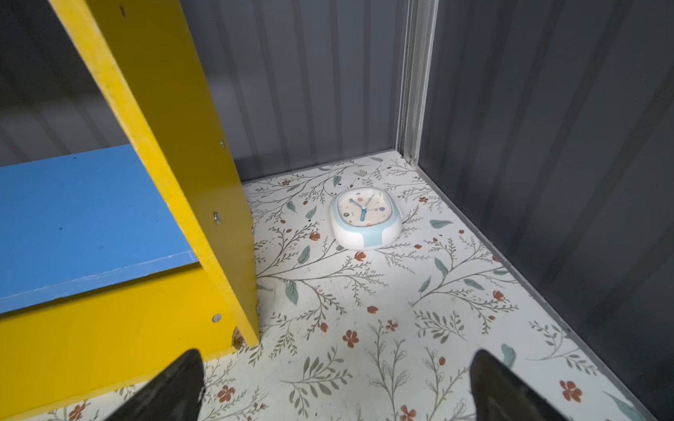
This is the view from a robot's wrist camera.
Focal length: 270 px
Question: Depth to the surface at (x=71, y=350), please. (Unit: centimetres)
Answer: 28.0

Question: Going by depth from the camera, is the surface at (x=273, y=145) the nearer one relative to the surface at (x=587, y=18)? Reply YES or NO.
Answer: NO

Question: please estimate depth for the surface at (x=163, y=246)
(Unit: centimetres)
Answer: 19.5

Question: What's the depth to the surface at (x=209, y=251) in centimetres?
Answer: 19.3

